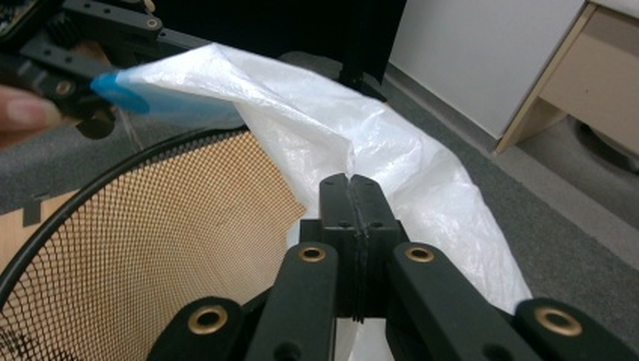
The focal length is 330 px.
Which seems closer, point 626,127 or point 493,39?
point 626,127

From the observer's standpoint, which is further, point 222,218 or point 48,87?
point 222,218

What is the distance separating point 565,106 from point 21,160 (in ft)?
7.03

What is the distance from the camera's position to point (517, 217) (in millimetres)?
1285

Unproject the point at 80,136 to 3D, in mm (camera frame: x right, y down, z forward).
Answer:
(-1037, -192, 1416)

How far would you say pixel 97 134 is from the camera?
243 millimetres

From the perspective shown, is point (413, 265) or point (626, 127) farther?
point (626, 127)

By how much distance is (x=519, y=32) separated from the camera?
124.7cm

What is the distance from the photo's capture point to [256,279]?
430mm

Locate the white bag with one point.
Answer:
(354, 136)

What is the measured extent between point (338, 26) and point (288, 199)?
1.52 meters

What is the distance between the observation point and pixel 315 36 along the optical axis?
180.5 centimetres

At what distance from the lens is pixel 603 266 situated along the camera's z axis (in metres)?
1.16

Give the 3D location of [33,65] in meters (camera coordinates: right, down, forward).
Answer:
(-0.147, -0.059, 0.168)

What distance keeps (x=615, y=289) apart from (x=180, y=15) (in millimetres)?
1956

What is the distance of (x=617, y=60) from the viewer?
3.499 feet

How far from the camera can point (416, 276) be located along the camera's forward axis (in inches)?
2.44

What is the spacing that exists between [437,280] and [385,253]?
19 millimetres
